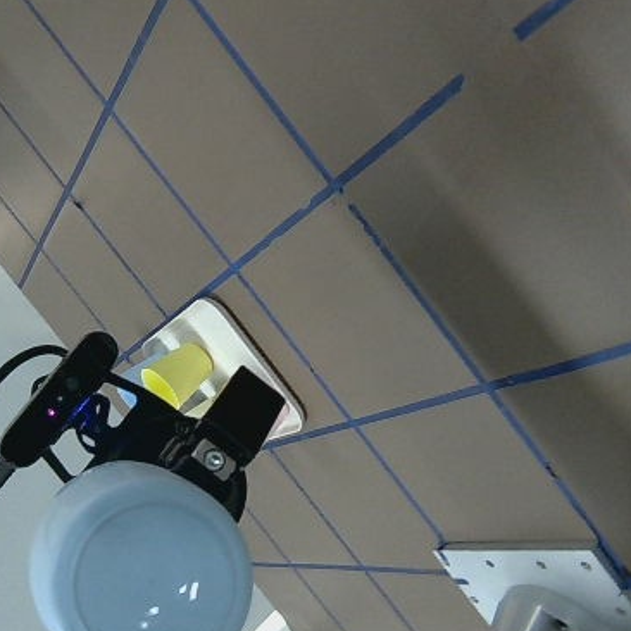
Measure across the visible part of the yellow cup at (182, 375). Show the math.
Physical size: about 6.7 cm
Edge pixels: (162, 357), (197, 389)
Size in pixels = sqrt((197 - 162)^2 + (389 - 357)^2) = 47 px
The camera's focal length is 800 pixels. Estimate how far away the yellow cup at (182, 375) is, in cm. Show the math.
Distance = focal length * physical size / size in pixels = 800 * 6.7 / 47 = 114.0 cm
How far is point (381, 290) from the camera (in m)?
0.79
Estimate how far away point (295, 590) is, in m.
1.51
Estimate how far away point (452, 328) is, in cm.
74.4
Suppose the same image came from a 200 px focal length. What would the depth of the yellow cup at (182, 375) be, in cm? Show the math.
Distance = focal length * physical size / size in pixels = 200 * 6.7 / 47 = 28.5 cm
